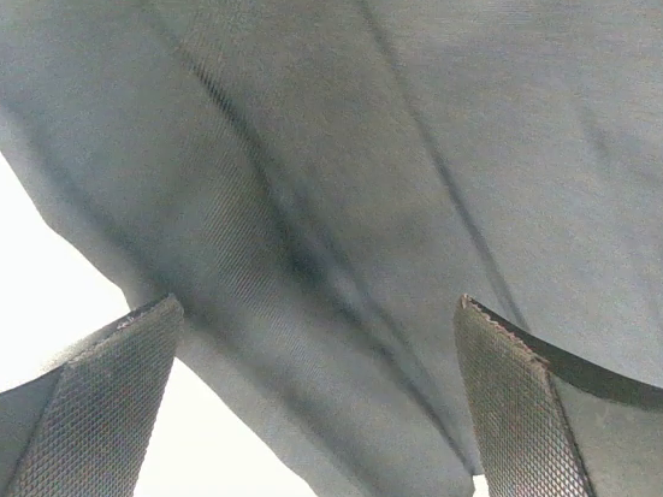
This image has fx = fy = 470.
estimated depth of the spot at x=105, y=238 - 13.6cm.
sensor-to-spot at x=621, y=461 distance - 6.0cm.
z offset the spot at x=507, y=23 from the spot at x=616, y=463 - 8.5cm.
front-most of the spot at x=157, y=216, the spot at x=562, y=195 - The spot at x=157, y=216.
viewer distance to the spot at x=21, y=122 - 11.8cm.
